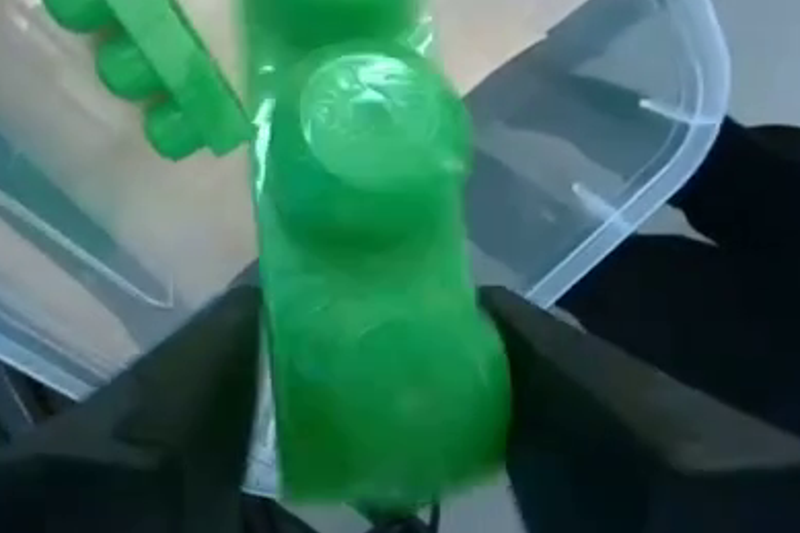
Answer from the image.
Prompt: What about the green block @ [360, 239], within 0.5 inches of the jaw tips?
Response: No.

